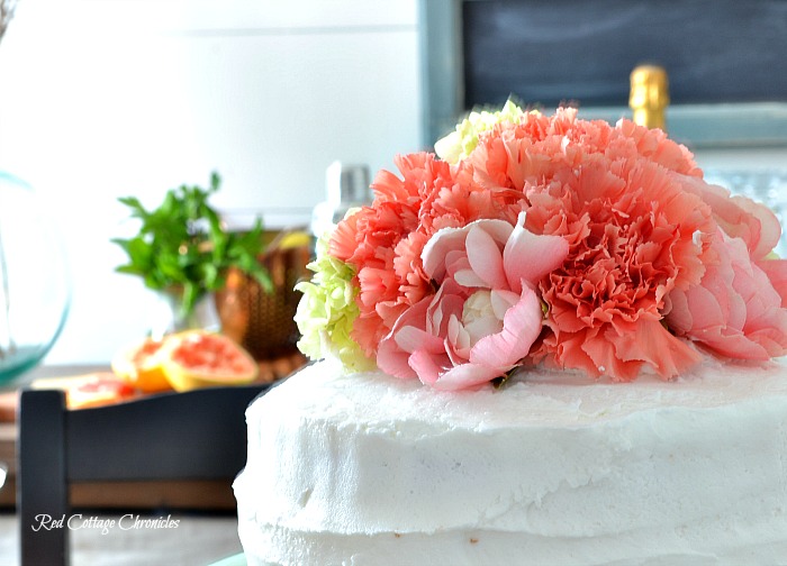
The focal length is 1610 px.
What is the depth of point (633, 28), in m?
1.978
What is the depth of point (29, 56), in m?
2.126
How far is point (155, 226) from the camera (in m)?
1.697
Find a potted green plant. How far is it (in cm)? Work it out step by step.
Location: (189, 248)
Opposite edges: (112, 239), (267, 270)
Span in the image = √((267 − 112)² + (270 − 239)²) = 158 px
Real span ≈ 16.5 cm
Distance from the camera = focal length × real span ÷ span in the image = 1610 × 16.5 ÷ 158 = 168.1 cm
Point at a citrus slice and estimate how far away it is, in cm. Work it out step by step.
Location: (206, 361)
Opposite edges: (161, 356), (259, 366)
Span in the image = √((259 − 161)² + (366 − 356)²) = 99 px
Real span ≈ 9.4 cm
Distance from the camera = focal length × real span ÷ span in the image = 1610 × 9.4 ÷ 99 = 152.9 cm
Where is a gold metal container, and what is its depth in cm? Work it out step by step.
Location: (263, 307)
Opposite edges: (246, 348), (289, 247)
Span in the image = √((289 − 246)² + (348 − 247)²) = 110 px
Real span ≈ 11.5 cm
Distance from the camera = focal length × real span ÷ span in the image = 1610 × 11.5 ÷ 110 = 168.3 cm
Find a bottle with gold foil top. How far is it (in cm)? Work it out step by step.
Location: (649, 96)
Opposite edges: (647, 65), (651, 127)
Span in the image = √((651 − 647)² + (127 − 65)²) = 62 px
Real span ≈ 5.5 cm
Distance from the camera = focal length × real span ÷ span in the image = 1610 × 5.5 ÷ 62 = 142.8 cm
